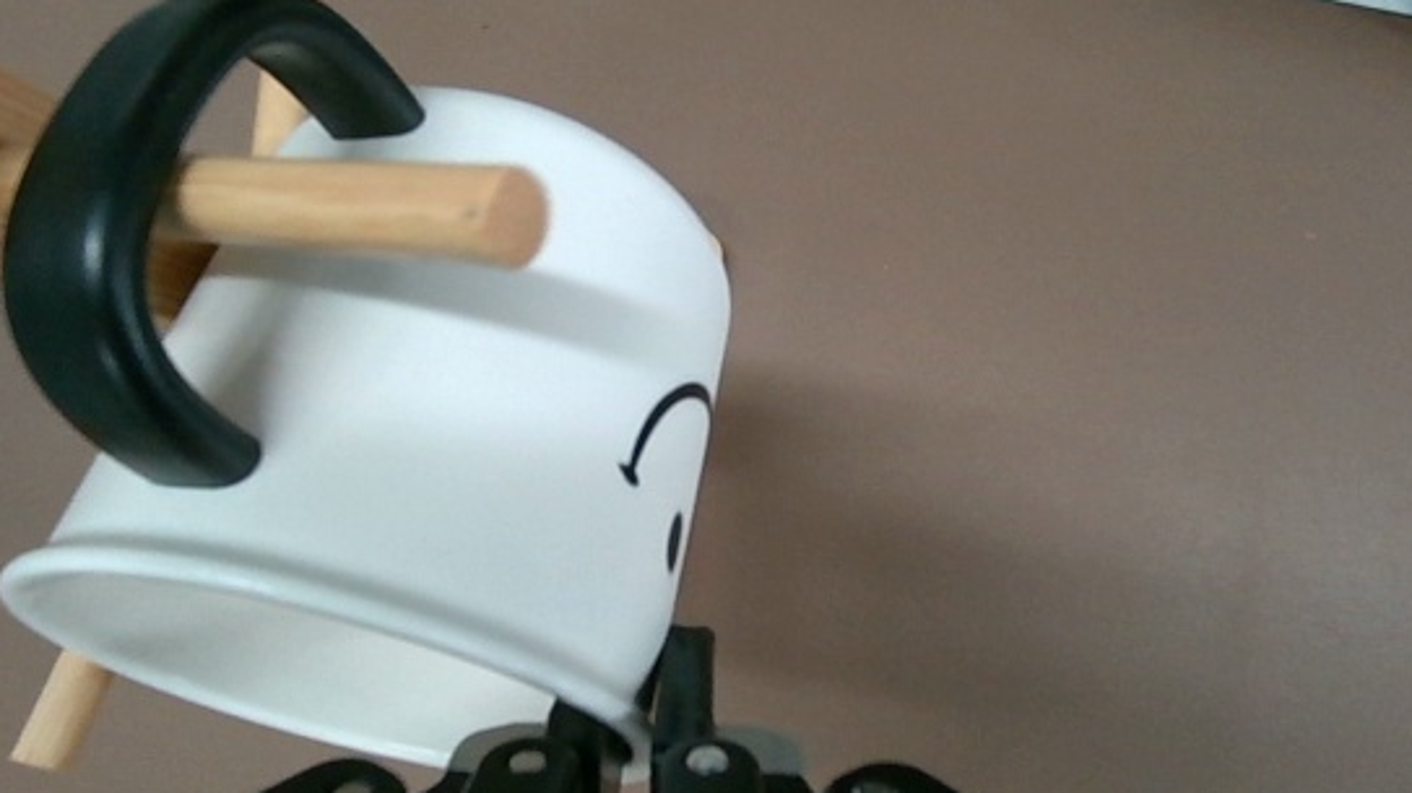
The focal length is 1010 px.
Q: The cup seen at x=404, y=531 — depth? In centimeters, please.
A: 12.1 centimeters
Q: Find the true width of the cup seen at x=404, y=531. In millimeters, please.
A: 94 millimeters
